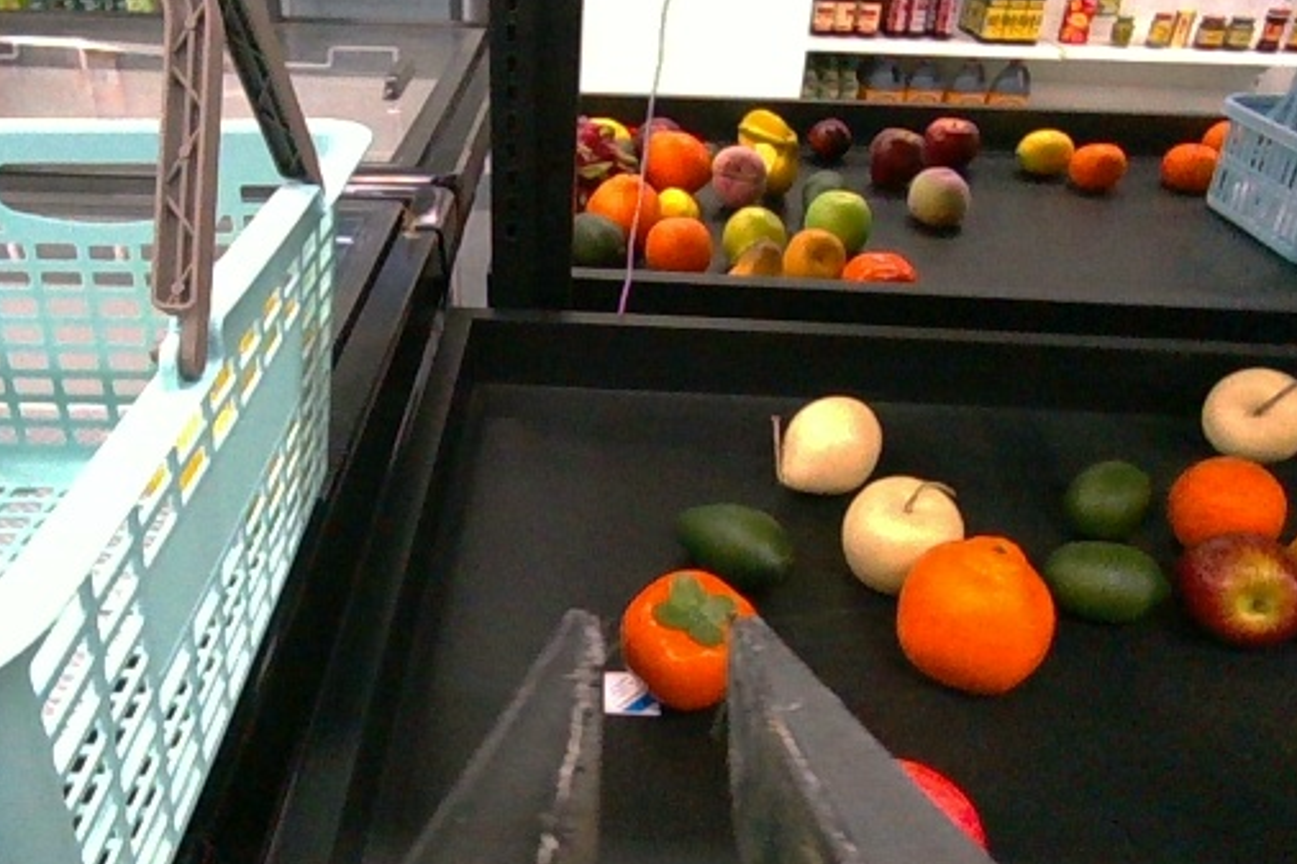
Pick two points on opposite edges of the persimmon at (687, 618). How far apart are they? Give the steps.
True span: about 8.3 cm
Edge pixels: (658, 699), (704, 573)
Span in pixels = sqrt((704 - 658)^2 + (699 - 573)^2) = 134 px
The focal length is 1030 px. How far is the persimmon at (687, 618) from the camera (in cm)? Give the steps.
Depth = focal length * true span / span in pixels = 1030 * 8.3 / 134 = 63.8 cm
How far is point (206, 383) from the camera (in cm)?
27.5
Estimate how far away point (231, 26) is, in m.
0.319
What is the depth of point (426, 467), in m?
0.737
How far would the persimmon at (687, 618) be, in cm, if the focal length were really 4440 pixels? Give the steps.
Depth = focal length * true span / span in pixels = 4440 * 8.3 / 134 = 275.0 cm
